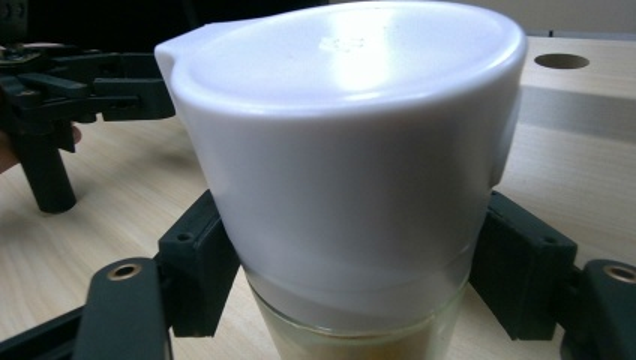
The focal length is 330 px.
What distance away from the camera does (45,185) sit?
0.235m

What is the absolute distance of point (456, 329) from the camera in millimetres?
146

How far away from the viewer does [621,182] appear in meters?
0.204

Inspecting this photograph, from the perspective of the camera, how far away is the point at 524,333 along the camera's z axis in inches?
2.75

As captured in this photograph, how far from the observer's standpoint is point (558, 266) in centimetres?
6.5

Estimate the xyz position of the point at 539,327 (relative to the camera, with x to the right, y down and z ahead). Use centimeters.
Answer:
(4.8, 3.2, 6.9)

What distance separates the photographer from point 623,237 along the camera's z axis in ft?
0.566

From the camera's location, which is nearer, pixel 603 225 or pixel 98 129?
pixel 603 225

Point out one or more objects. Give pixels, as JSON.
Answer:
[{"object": "white cap", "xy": [353, 150]}]

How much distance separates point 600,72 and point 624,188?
0.191 metres

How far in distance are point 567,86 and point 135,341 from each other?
390 millimetres

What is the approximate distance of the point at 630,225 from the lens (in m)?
0.178

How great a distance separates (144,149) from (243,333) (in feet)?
0.734

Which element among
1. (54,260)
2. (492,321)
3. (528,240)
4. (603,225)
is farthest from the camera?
(54,260)

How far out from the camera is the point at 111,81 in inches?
8.66

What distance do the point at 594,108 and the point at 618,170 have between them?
0.088 metres

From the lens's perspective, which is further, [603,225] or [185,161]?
[185,161]

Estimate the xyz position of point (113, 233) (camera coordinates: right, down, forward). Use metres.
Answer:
(-0.139, 0.037, 0.221)
